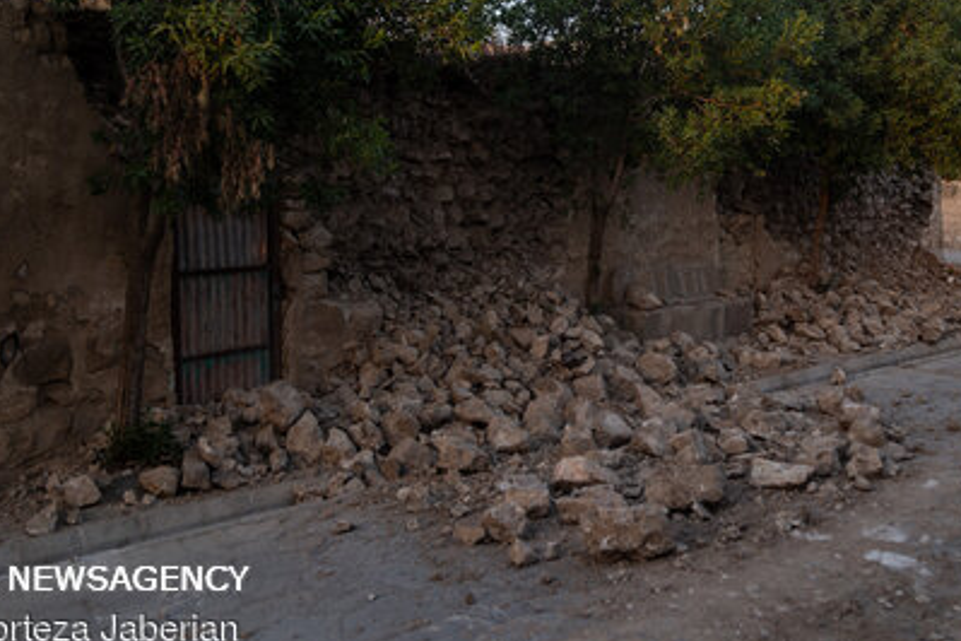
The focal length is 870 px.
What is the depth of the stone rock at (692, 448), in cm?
524.6
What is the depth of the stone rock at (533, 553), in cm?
419.5
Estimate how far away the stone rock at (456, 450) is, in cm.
539.8
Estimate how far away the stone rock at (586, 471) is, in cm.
495.3
